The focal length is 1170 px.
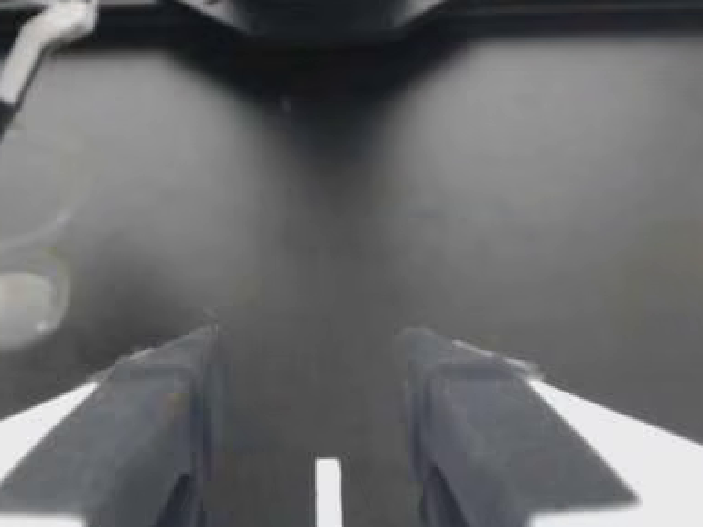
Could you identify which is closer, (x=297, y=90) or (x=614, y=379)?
(x=614, y=379)

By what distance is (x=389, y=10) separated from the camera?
673 mm

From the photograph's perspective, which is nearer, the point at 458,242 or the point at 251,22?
the point at 458,242

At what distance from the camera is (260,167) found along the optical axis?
23.88 inches

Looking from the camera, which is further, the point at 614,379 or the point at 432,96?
the point at 432,96

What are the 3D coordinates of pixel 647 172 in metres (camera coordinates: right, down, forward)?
(0.151, -0.046, 0.601)

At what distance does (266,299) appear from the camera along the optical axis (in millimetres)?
539

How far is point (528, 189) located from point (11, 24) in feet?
1.073

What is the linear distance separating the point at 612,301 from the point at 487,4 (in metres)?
0.244

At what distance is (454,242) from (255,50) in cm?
19.4

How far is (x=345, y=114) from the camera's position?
0.639 m

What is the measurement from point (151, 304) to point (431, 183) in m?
0.157

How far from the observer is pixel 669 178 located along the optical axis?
0.599 meters

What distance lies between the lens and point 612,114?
638 mm

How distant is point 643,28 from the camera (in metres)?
0.698

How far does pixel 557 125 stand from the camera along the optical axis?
0.631 metres

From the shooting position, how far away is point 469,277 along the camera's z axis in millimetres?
548

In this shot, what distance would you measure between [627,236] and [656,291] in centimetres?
3.8

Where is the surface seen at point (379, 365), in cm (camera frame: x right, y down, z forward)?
(1.2, 4.5, 51.0)

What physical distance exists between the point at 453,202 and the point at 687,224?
0.114 meters

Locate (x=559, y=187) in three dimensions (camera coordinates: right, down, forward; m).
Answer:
(0.105, -0.038, 0.594)
